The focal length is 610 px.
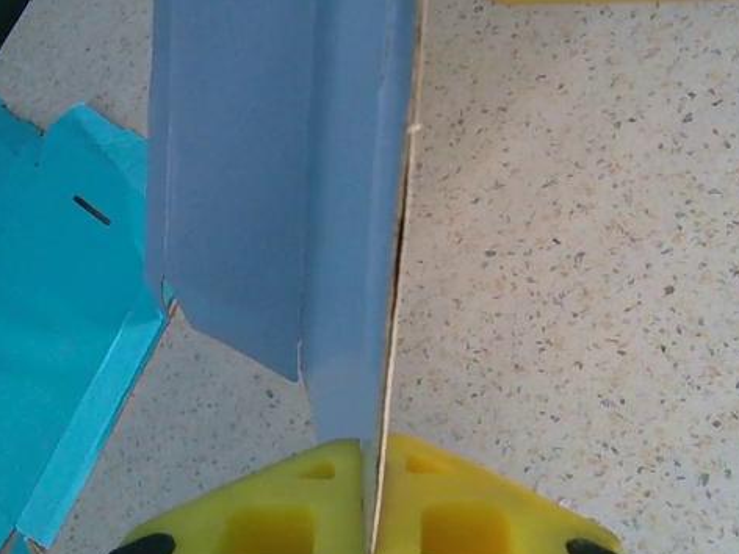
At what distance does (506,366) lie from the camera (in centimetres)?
26.7

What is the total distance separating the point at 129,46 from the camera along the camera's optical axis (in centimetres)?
41.9

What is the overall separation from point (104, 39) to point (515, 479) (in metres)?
0.403

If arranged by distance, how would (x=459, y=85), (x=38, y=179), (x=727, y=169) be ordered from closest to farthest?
1. (x=727, y=169)
2. (x=459, y=85)
3. (x=38, y=179)

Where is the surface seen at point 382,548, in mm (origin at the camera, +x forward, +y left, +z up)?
(62, -1, -27)

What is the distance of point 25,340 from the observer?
393 millimetres

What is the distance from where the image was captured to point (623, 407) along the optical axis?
0.799ft

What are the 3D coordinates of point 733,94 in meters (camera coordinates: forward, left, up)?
(0.239, -0.145, 0.073)

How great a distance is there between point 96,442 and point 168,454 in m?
0.057

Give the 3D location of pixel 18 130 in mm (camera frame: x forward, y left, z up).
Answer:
(434, 257, 107)

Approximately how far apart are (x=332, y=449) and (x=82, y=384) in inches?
13.17

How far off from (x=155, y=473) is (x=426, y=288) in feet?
0.635

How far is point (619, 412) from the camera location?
0.244m

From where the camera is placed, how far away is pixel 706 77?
245mm

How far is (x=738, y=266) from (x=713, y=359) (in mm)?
36

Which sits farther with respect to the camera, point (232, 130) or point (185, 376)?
point (185, 376)

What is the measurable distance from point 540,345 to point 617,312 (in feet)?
0.111

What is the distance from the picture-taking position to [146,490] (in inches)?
13.85

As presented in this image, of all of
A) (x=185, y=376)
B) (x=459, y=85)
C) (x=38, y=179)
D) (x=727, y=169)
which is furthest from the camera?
(x=38, y=179)

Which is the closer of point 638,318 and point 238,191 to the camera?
point 638,318

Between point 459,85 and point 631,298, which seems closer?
point 631,298

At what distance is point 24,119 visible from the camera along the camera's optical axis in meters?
0.453

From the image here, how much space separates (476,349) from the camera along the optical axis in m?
0.274
